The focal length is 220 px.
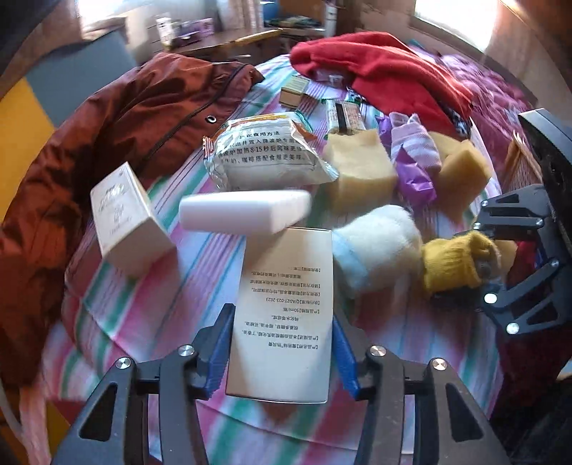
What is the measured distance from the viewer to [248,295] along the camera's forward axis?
0.11 meters

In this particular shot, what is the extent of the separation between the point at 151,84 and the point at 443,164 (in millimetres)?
360

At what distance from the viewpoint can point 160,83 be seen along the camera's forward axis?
19.3cm

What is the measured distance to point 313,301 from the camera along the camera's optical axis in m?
0.11

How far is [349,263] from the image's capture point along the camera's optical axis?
134 mm

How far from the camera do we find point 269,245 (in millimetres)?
122

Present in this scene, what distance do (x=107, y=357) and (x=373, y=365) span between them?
20.9cm

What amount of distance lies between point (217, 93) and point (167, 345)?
0.33 metres

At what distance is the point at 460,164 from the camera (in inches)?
5.70

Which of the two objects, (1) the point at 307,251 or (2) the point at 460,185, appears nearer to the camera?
(1) the point at 307,251

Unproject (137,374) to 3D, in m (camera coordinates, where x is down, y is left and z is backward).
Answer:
(0.048, 0.055, -0.061)

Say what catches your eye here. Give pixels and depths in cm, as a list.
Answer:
- white foam block (247, 214): 10.7 cm
- striped-cloth bench (150, 304): 15.8 cm

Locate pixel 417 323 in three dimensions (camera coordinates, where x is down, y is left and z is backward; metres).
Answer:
(0.058, -0.109, -0.145)

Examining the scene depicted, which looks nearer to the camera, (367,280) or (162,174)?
(367,280)

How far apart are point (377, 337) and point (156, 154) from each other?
285 millimetres

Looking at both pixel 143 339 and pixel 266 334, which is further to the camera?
pixel 143 339

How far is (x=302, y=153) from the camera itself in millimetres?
165

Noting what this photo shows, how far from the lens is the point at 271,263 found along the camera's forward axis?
11.7 centimetres
